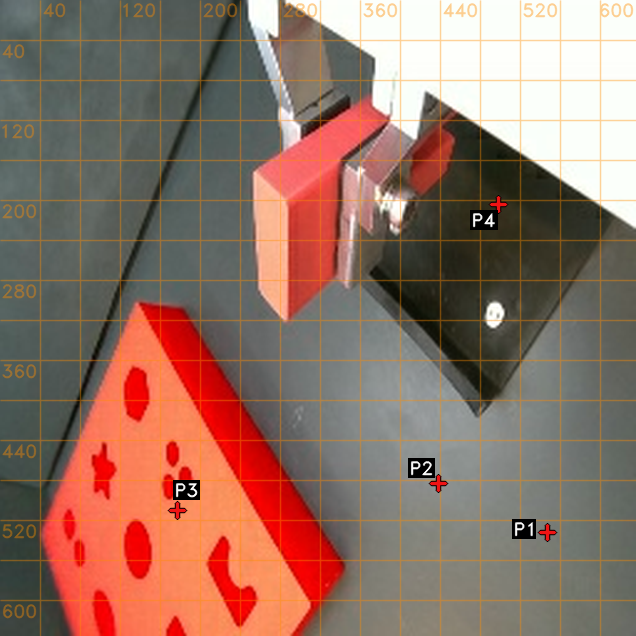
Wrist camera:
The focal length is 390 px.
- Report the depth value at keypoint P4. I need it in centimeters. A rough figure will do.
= 23
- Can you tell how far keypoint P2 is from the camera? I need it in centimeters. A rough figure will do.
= 25
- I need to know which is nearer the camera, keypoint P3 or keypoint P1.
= keypoint P1
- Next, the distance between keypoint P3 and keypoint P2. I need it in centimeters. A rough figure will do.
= 19
